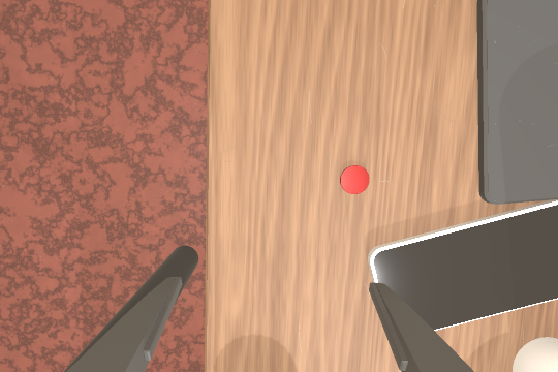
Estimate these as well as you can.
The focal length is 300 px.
[request] Tell me if the coin is further right than the fingers.
[reply] Yes
[request] Tell me if the phone at (532, 98) is further right than the fingers.
[reply] Yes
[request] Tell me if the spot at pixel (349, 159) is further right than the fingers.
[reply] Yes
[request] Tell me if the phone at (486, 265) is further right than the fingers.
[reply] Yes
[request] Tell me if the spot at pixel (295, 353) is further right than the fingers.
[reply] Yes
